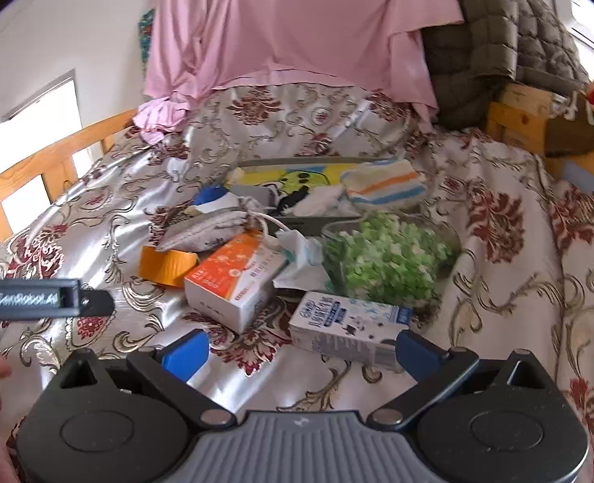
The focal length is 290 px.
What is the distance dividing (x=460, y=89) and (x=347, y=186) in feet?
1.752

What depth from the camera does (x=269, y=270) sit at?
0.319m

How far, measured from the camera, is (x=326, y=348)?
261mm

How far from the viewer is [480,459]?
34 millimetres

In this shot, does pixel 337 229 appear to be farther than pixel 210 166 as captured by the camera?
No

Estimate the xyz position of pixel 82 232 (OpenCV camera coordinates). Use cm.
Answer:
(-31.7, -1.9, 34.9)

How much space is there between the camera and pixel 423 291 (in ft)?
0.910

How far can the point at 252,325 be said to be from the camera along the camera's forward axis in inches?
11.73

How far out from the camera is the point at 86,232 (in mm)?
348

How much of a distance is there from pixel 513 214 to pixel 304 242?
1.055 feet

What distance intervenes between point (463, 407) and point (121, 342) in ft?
0.937

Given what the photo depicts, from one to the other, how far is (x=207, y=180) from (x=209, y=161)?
79mm

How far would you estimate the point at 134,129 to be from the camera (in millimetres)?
774

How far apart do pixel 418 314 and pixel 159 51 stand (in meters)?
1.325

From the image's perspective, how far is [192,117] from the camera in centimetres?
76.6

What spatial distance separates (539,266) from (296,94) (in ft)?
2.399

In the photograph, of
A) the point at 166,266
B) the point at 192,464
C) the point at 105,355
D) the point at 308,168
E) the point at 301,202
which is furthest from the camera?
the point at 308,168

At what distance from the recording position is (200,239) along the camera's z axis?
332 millimetres

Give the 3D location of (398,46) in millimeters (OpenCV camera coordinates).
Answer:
(291, -579, 685)

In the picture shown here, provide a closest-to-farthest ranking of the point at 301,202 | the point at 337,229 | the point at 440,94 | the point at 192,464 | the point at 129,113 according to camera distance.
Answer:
1. the point at 192,464
2. the point at 337,229
3. the point at 301,202
4. the point at 440,94
5. the point at 129,113

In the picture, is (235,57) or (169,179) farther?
(235,57)

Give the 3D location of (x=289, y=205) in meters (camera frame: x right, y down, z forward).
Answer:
(-0.012, -0.055, 0.441)

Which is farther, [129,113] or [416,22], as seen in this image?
[129,113]
